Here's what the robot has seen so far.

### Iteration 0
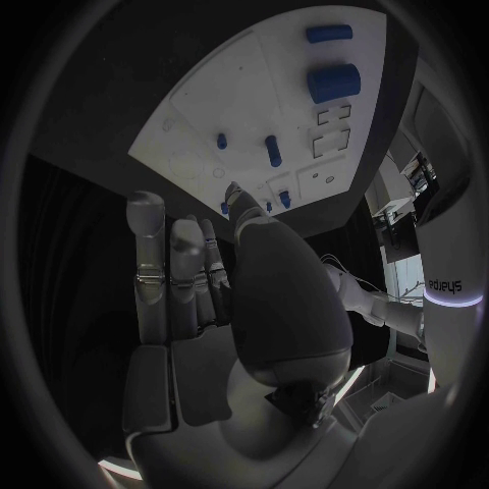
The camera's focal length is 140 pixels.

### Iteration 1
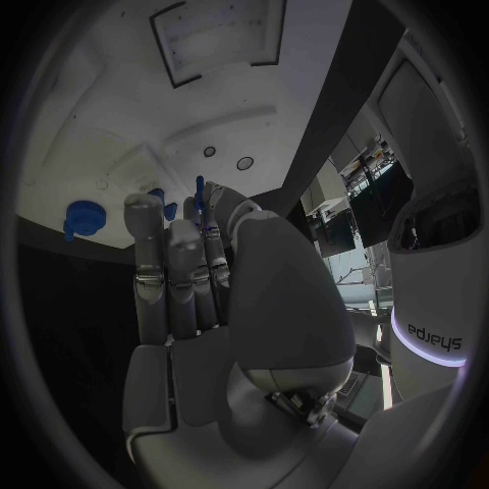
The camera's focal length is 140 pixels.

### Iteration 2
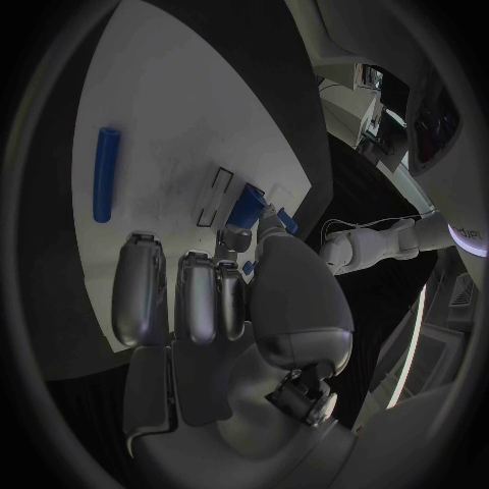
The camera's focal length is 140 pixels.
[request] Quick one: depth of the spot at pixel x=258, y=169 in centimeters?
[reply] 17 centimeters
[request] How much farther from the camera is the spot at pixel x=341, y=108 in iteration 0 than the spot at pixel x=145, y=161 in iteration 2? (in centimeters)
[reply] 5 centimeters
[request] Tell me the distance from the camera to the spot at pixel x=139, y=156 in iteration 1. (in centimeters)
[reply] 10 centimeters
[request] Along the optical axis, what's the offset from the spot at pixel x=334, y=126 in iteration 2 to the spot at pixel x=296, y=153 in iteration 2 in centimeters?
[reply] -90 centimeters
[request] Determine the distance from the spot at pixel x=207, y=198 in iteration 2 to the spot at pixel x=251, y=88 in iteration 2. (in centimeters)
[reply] 10 centimeters
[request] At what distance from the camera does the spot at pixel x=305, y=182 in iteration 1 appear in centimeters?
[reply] 29 centimeters
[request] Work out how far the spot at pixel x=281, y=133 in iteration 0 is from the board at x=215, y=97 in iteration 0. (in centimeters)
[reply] 10 centimeters
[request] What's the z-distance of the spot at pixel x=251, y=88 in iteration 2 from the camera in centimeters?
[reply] 10 centimeters
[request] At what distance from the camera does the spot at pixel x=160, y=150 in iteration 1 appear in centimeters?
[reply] 11 centimeters
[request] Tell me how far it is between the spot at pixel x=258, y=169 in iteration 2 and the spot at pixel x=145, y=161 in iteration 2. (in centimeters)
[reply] 13 centimeters
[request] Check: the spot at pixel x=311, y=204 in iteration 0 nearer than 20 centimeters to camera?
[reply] Nope
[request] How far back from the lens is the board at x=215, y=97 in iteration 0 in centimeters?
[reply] 12 centimeters
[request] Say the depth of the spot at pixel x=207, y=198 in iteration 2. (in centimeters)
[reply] 13 centimeters
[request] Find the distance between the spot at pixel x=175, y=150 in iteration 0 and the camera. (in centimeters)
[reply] 18 centimeters
